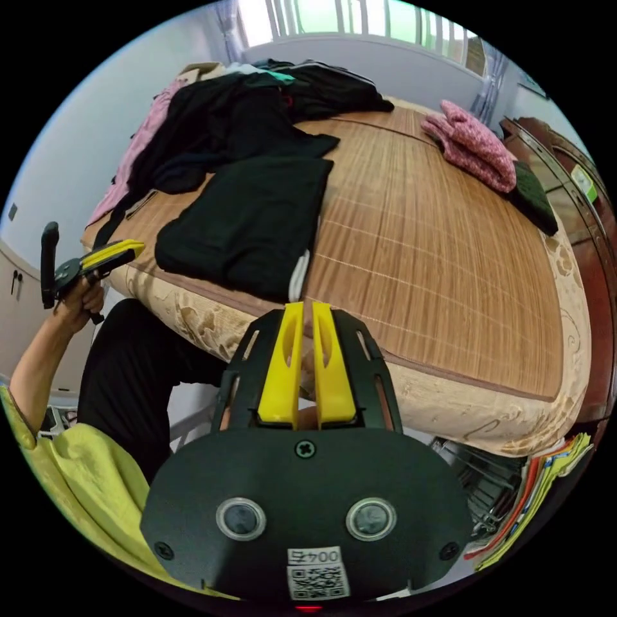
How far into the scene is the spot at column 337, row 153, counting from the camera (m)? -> 0.286 meters.
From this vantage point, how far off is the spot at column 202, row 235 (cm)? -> 20.6 centimeters.
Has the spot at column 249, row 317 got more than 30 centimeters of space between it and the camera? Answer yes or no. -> No.
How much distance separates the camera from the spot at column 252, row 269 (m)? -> 0.189 meters.
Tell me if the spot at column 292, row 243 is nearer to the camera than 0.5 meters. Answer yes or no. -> Yes.
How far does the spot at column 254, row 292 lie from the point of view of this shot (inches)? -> 7.9 inches.
